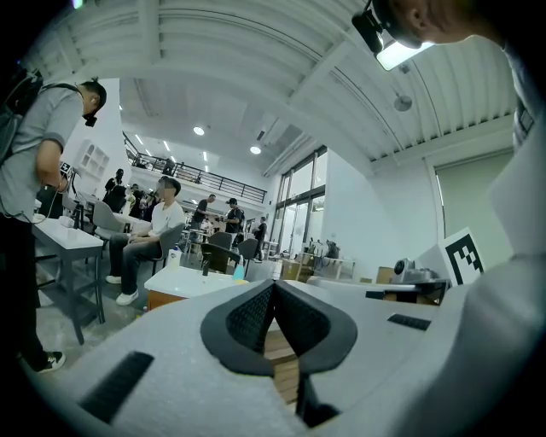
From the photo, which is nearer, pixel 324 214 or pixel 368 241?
pixel 368 241

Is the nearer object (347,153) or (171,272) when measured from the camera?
(171,272)

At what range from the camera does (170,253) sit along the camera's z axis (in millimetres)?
758

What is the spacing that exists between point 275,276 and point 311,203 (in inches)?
102.13

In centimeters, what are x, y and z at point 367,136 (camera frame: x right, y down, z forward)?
(149.2, -126.7, 156.1)

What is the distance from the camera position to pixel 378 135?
1457mm

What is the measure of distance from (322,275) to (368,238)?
3.687 feet

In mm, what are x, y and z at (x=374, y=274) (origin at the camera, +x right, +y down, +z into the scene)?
(1716, 982, 1736)

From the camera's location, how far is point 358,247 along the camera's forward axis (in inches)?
84.24

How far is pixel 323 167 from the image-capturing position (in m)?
4.05

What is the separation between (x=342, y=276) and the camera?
189.0cm

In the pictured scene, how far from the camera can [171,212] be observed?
1.12m

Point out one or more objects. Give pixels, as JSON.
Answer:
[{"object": "cabinet", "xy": [160, 299]}]

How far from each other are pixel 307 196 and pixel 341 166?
5.429 ft

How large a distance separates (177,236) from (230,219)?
1.62 metres

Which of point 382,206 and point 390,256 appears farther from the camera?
point 382,206

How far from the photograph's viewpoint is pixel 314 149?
4.53 meters

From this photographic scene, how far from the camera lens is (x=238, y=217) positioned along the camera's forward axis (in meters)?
2.80
